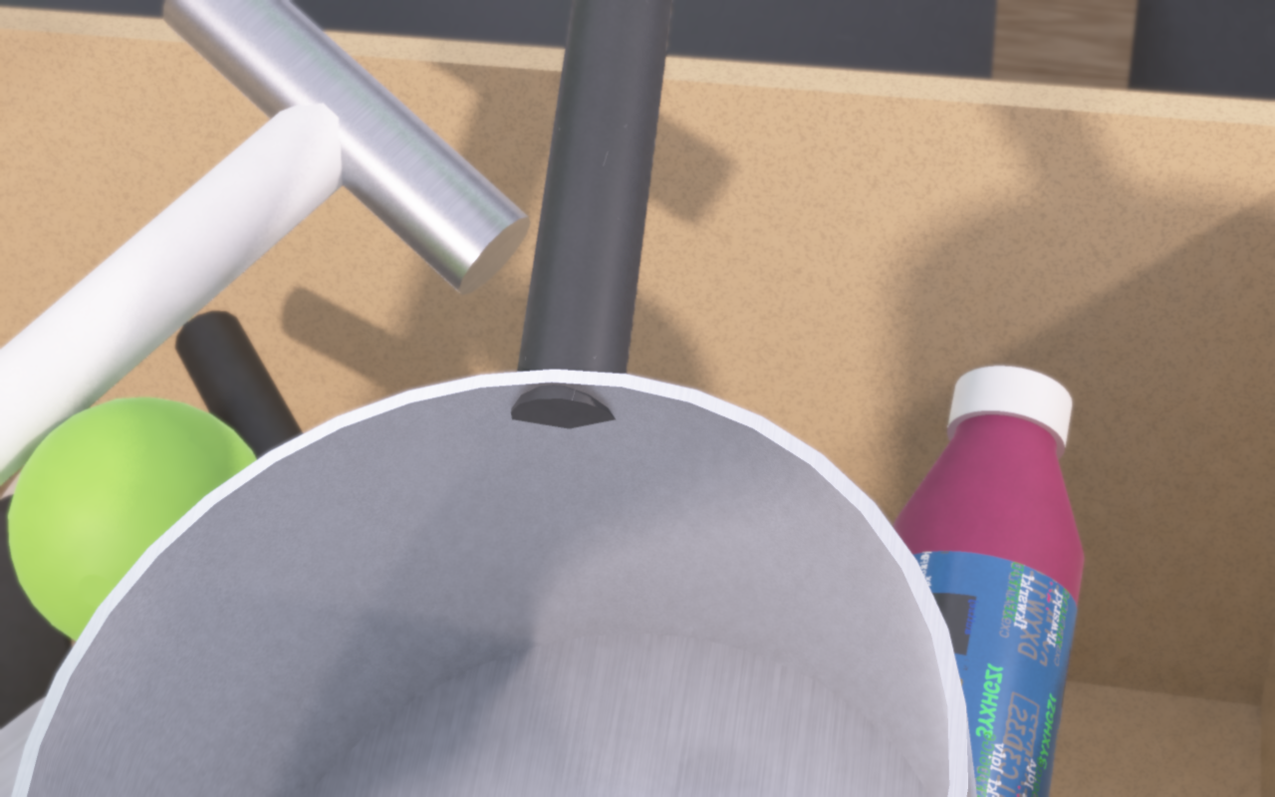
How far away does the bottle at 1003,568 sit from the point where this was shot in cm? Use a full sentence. The camera is separated from the bottle at 1003,568 by 50.0 centimetres.
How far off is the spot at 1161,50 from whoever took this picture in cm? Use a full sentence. Along the camera's viewing axis, the spot at 1161,50 is 250.0 centimetres out.
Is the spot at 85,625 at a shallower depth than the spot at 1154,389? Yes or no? Yes.
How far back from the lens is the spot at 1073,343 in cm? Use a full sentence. The distance from the camera to the spot at 1073,343 is 64.2 centimetres.
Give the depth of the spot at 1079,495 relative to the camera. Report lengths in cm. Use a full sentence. Judging by eye, the spot at 1079,495 is 67.5 centimetres from the camera.
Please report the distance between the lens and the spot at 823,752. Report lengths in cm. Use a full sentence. The z-distance from the camera to the spot at 823,752 is 45.4 centimetres.
